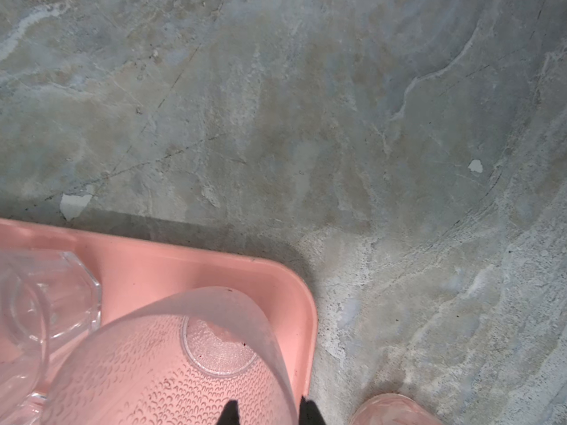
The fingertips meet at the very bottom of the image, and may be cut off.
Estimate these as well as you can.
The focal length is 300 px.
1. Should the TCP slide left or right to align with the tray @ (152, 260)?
Left.
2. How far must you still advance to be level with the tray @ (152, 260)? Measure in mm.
100mm.
